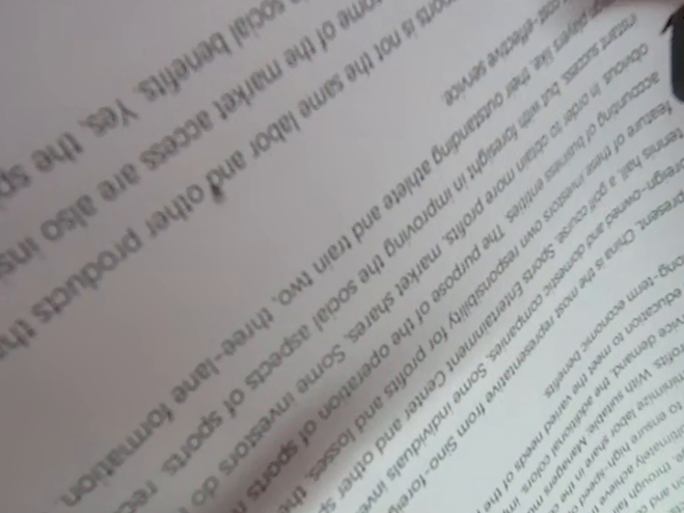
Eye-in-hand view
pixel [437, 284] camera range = 0.122 m
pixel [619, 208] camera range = 0.148 m
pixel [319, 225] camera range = 0.108 m
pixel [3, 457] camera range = 0.088 m
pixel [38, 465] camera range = 0.090 m
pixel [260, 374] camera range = 0.105 m
